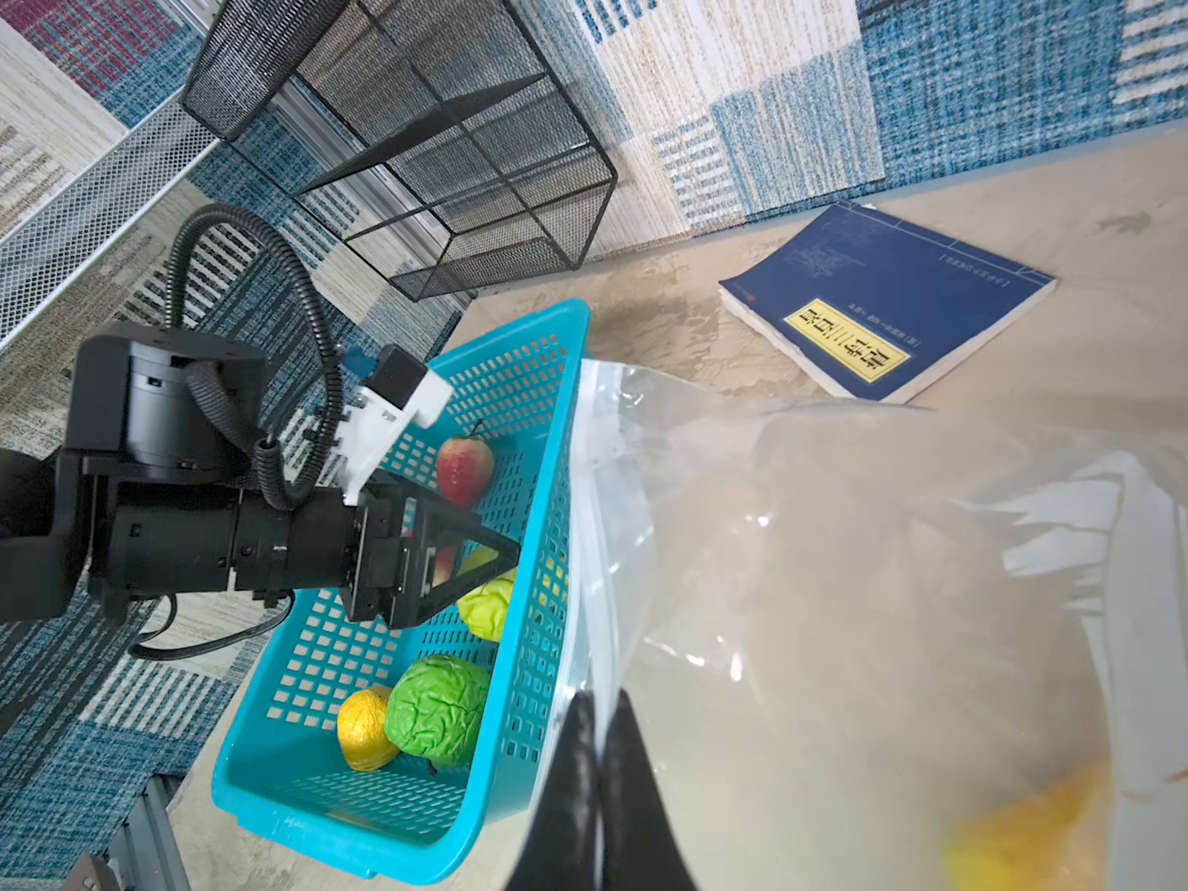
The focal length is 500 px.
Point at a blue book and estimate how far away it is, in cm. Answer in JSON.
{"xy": [875, 298], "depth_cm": 35.5}
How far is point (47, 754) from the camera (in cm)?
53.4
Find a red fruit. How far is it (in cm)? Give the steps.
Pixel: (465, 456)
Endpoints: (437, 472), (493, 472)
Apparent size = 493 − 437 = 56 px
True size ≈ 5.4 cm
Depth = focal length × true size ÷ apparent size = 500 × 5.4 ÷ 56 = 48.2 cm
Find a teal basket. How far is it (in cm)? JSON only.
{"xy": [395, 821], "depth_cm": 26.1}
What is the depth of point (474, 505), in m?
0.504
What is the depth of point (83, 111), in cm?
53.4
